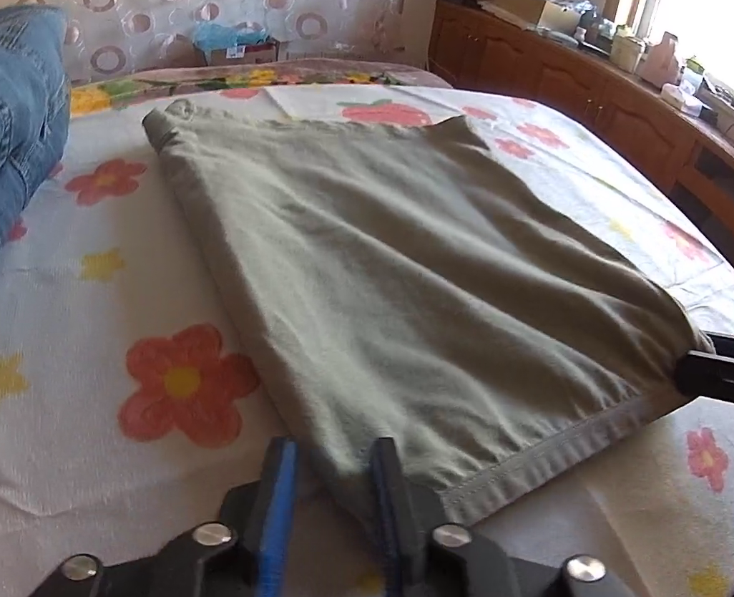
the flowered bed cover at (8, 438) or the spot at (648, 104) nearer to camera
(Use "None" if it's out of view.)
The flowered bed cover at (8, 438)
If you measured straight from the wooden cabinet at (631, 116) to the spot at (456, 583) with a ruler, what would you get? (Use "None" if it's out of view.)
154.9cm
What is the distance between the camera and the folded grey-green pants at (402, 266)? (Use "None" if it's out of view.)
18.7cm
